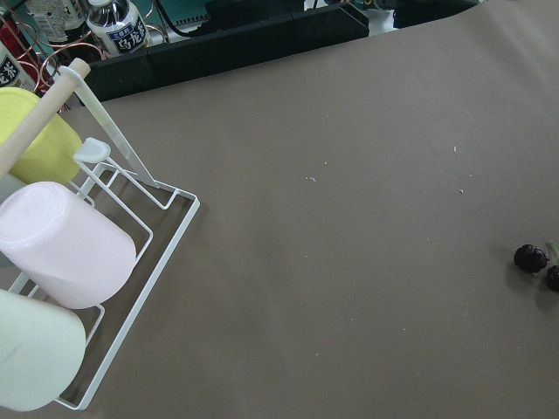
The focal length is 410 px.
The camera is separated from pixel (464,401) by 0.344 m.
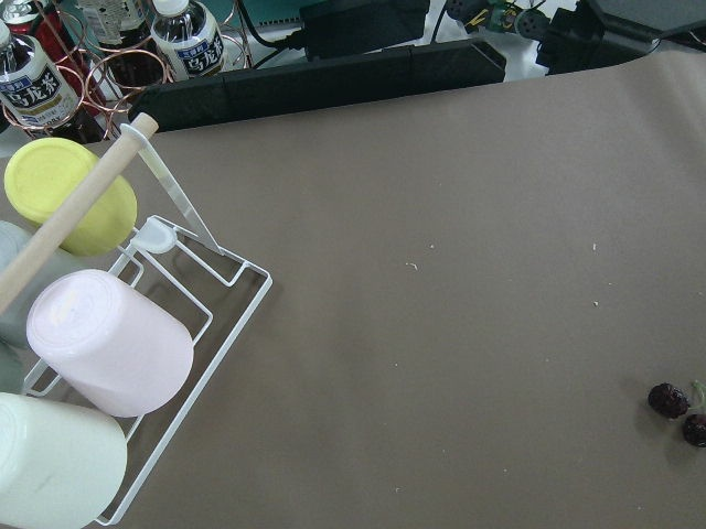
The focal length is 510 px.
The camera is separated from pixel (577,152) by 0.505 m.
